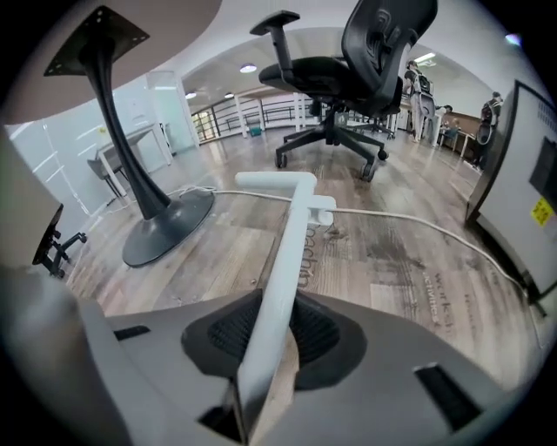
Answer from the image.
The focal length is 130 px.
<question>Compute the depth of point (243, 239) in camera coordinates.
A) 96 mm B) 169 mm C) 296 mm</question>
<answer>C</answer>
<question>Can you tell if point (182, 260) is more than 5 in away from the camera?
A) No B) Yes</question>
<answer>B</answer>
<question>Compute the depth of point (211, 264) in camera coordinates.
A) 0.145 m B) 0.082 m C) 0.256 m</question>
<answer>C</answer>
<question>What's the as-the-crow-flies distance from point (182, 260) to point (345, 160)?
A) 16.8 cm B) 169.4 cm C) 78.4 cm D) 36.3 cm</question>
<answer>C</answer>
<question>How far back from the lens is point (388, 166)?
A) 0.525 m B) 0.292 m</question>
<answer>A</answer>
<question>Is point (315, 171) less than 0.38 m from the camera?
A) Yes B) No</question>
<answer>B</answer>
